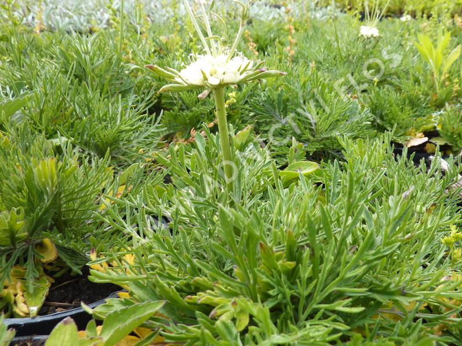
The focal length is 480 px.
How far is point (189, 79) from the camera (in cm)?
20.2
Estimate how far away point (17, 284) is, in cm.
22.8
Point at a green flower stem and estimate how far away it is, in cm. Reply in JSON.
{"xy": [224, 136], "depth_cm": 21.2}
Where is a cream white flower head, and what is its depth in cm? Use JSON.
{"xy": [215, 53], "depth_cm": 21.1}
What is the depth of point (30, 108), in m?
0.305
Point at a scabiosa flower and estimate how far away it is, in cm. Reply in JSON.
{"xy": [213, 73], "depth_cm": 20.0}
